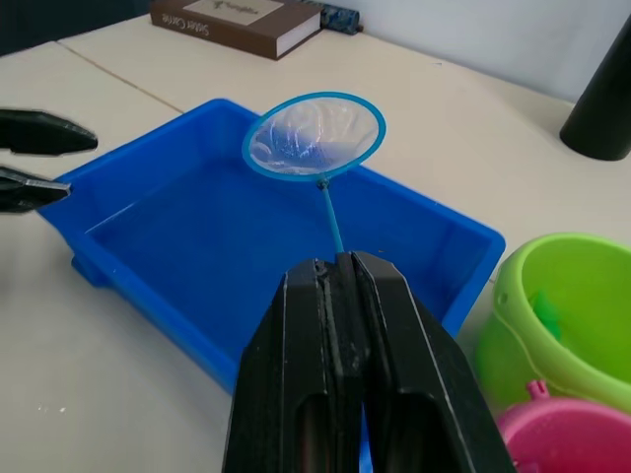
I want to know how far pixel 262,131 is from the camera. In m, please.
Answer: 0.205m.
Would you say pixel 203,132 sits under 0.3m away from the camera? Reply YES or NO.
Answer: NO.
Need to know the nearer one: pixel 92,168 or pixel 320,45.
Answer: Pixel 92,168.
